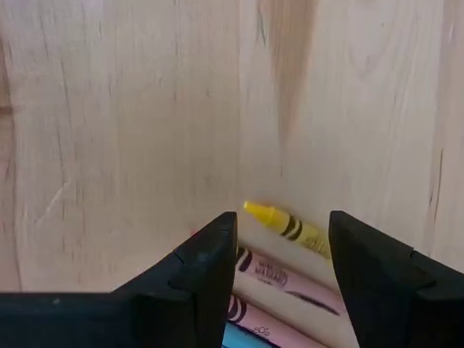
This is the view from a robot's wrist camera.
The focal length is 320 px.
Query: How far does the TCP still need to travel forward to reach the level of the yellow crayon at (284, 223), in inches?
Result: I'd say 0.8 in.
